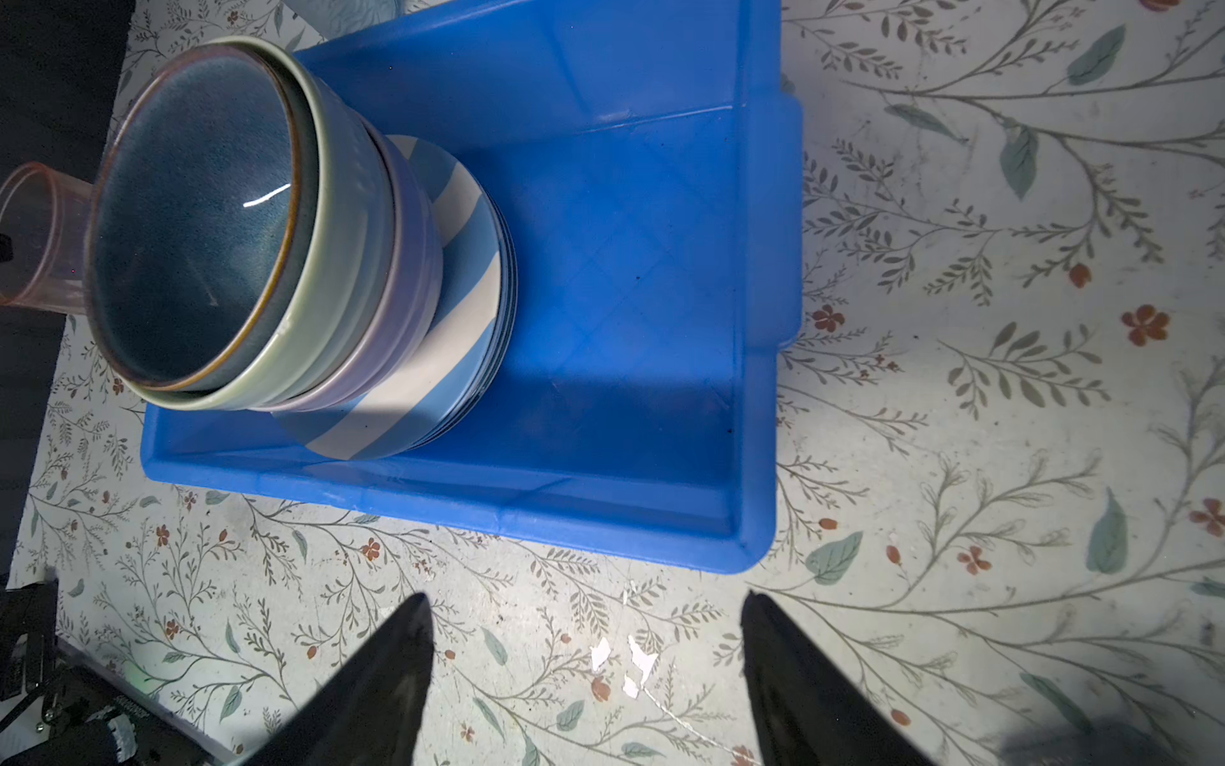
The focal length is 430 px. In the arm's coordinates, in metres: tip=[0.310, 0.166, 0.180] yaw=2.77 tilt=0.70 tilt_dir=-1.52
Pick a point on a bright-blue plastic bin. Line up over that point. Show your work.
Bright-blue plastic bin: pixel (619, 118)
Going straight down, the gripper lands at: (647, 547)
Offset right in the picture: about -0.026 m
Offset up in the picture: about 0.230 m
Picture right, in the arm's axes = (cos(yaw), sin(yaw)) = (cos(2.77), sin(2.77)) = (-0.932, 0.363)
Picture up, in the arm's axes = (-sin(yaw), cos(yaw)) = (-0.363, -0.932)
Move = offset right * picture right + offset up * picture up = -0.026 * (-0.932, 0.363) + 0.230 * (-0.363, -0.932) = (-0.059, -0.224) m
New position = tip + move = (0.310, 0.166) + (-0.059, -0.224) = (0.251, -0.058) m
Distance to move = sqrt((-0.059)^2 + (-0.224)^2) = 0.232 m
Lined up before moving (within 0.02 m)? 0.232 >= 0.02, so no
